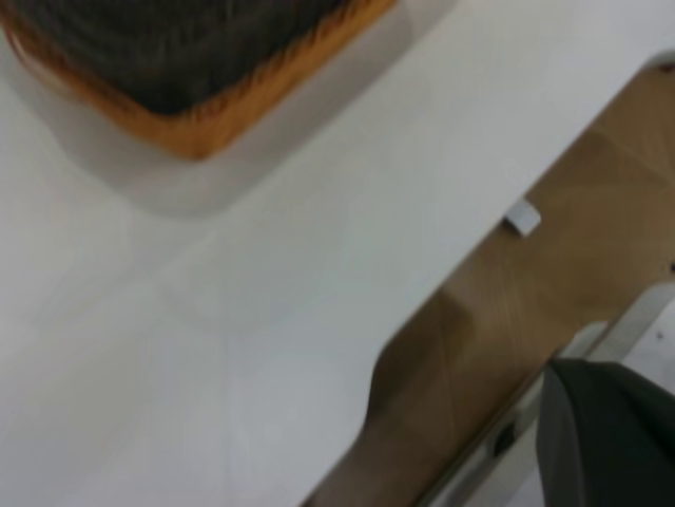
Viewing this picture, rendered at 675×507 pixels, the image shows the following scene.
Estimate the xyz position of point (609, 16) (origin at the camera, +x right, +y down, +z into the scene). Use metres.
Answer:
(0.222, -0.206, 0.548)

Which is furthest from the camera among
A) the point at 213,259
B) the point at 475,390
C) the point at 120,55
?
the point at 475,390

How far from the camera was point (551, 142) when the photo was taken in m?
0.472

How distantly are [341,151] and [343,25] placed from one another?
0.311ft

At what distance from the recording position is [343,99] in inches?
18.20

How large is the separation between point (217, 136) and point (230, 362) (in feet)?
0.439

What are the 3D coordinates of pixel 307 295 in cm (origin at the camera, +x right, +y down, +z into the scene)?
(-2.3, 2.1, 40.6)

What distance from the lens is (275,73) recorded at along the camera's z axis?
35.9 cm

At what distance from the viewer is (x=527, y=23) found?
0.524 m

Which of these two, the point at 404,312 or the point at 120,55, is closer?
the point at 120,55

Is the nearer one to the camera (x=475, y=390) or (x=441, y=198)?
(x=441, y=198)

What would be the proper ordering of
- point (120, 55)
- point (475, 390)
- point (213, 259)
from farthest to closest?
1. point (475, 390)
2. point (213, 259)
3. point (120, 55)

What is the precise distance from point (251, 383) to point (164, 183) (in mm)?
144

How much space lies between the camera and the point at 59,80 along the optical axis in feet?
1.131

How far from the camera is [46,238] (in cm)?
40.0

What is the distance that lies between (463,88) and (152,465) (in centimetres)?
33.2

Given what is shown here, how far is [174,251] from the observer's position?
15.99 inches

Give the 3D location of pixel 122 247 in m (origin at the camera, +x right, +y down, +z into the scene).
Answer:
(-0.138, -0.009, 0.404)

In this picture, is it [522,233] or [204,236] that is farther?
[522,233]

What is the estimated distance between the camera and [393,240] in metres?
0.427

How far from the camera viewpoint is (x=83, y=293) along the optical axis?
39.1cm

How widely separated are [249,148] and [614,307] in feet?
3.366

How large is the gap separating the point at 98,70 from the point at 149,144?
0.139 metres
